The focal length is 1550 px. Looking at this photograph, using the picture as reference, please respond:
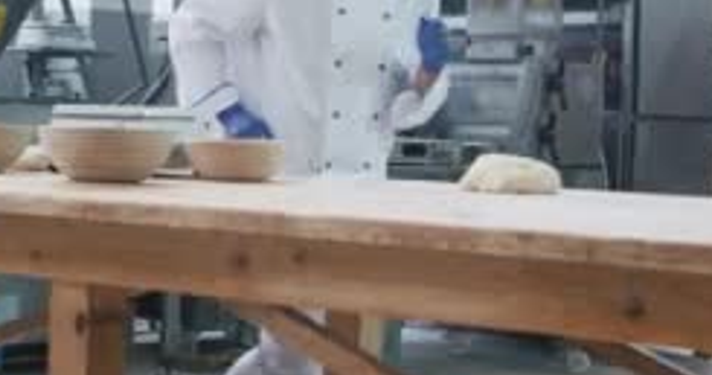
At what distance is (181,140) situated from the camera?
226 centimetres

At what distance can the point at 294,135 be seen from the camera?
121 inches

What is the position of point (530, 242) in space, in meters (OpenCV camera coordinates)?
(0.15, 0.05, 1.33)

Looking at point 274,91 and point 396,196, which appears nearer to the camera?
point 396,196

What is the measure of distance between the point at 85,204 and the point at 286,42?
144 cm

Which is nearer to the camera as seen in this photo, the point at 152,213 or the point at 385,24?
the point at 152,213

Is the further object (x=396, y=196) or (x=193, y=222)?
(x=396, y=196)

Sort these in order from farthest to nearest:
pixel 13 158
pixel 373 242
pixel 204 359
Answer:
1. pixel 204 359
2. pixel 13 158
3. pixel 373 242

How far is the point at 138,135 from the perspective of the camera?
75.1 inches

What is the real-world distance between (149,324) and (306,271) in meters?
4.42

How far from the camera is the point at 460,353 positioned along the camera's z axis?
586 centimetres

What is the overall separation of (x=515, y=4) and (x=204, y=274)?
4.63 meters

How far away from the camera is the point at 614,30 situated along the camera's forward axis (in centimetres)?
624

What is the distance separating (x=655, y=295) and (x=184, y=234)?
22.4 inches

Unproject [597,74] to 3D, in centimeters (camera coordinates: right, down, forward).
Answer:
(96, -45, 613)

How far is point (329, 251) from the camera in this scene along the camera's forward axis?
5.14 feet

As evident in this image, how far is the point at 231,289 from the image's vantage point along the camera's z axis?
1.65m

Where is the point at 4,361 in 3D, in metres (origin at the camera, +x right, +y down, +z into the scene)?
(-1.15, 0.57, 5.15)

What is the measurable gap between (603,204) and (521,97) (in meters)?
4.01

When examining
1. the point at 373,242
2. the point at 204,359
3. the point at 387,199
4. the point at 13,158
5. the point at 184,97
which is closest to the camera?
the point at 373,242

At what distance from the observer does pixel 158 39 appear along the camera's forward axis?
7.13 m

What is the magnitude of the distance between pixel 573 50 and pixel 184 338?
2034 mm

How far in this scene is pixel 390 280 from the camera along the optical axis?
1.53 metres
